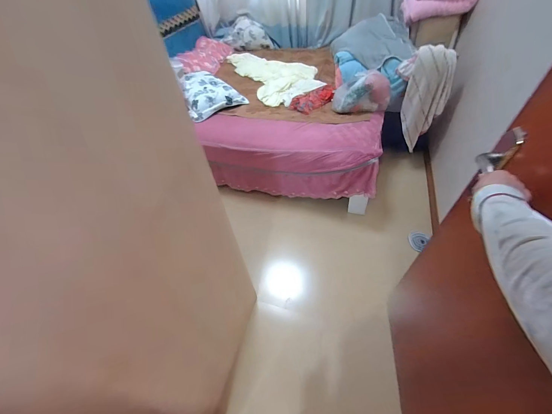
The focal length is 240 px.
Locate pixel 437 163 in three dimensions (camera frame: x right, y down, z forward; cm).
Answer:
(117.9, -31.4, 177.2)

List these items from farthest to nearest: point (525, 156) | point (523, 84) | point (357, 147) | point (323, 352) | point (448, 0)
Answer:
point (448, 0)
point (357, 147)
point (323, 352)
point (523, 84)
point (525, 156)

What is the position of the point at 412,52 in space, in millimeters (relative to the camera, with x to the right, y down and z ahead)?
(850, -963, 1514)

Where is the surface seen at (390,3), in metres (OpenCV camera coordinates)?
(1.009, -1.793, 2.146)

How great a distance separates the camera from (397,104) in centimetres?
171.9

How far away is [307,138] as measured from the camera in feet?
5.205

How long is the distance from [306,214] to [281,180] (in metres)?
0.352

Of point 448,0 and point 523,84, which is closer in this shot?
point 523,84

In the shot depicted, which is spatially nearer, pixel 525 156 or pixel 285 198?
pixel 525 156

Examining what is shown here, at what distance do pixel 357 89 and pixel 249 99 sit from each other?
0.867 m

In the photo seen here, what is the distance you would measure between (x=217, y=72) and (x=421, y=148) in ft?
6.811

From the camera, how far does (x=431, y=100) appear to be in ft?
5.227

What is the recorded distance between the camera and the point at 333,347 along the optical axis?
1.315 meters

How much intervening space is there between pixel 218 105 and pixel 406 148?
1480 mm

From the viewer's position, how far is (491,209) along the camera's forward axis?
0.417 meters

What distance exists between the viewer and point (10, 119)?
368 millimetres

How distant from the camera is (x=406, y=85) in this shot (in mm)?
1616

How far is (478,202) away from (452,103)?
1638mm

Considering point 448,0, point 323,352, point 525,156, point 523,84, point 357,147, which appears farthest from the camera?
point 448,0

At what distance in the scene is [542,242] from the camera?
324mm

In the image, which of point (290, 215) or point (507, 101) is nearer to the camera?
point (507, 101)

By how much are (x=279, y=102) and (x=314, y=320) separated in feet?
5.126

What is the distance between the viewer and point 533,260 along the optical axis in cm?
32.2
